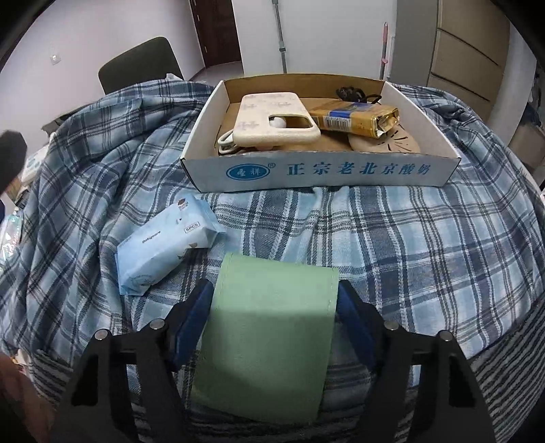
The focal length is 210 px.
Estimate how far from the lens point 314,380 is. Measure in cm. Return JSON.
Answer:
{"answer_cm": 8.5}
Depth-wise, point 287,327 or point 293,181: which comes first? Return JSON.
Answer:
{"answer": "point 287,327"}
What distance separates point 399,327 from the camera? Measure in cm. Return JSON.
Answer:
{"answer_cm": 6.7}
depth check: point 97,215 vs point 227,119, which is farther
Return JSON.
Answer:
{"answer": "point 227,119"}
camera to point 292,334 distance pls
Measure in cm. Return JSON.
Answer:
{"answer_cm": 9.8}
